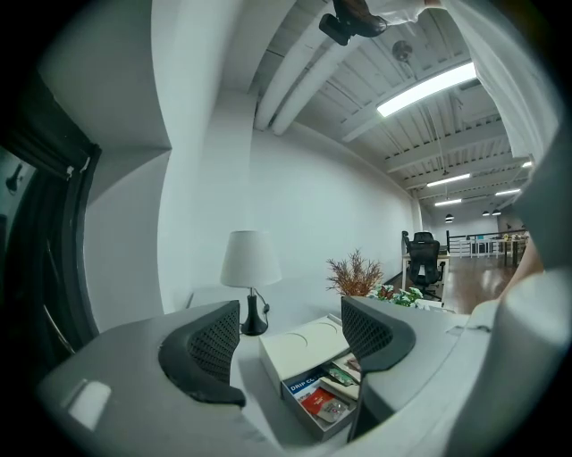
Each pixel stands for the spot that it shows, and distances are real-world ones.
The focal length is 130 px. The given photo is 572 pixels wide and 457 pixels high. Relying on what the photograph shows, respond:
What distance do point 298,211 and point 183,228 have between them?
3.353 ft

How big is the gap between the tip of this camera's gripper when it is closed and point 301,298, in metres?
0.688

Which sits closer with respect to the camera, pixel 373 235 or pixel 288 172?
pixel 288 172

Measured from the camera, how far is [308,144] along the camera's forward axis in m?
1.517

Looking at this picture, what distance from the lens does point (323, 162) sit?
1.584m

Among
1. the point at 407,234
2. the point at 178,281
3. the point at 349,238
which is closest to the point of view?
the point at 178,281

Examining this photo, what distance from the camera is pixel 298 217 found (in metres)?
1.355

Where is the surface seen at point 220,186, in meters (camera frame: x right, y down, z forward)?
(-0.487, -0.308, 0.897)

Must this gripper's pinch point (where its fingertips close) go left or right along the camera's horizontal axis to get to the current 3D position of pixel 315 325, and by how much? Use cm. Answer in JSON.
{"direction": "right", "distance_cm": 7.8}

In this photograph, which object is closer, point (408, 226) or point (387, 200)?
point (387, 200)

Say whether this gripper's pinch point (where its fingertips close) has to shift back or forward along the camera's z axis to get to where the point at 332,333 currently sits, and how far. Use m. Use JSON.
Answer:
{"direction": "forward", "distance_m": 0.197}

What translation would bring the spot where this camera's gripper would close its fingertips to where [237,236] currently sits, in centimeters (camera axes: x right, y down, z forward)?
(-16.2, -3.2, 29.1)

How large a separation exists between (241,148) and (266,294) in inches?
43.95

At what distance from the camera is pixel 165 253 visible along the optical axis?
32.6cm

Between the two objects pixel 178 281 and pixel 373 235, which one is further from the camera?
pixel 373 235

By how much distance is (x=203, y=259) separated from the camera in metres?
0.815

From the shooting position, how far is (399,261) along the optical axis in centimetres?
243.0

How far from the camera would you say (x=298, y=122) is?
1376 mm

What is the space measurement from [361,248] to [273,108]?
2.002 m

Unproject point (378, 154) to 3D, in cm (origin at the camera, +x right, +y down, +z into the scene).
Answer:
(176.1, -144.4, 212.1)

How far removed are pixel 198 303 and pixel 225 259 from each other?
40.4 centimetres

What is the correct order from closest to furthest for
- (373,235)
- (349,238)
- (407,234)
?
(349,238) → (373,235) → (407,234)

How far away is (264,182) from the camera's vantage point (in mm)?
1229

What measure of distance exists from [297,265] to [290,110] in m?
1.530

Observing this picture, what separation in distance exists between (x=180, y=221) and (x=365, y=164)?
263.3 cm

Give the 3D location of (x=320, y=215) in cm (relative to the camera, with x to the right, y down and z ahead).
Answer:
(37.1, -15.4, 148.2)

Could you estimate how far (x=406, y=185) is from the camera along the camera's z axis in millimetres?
2823
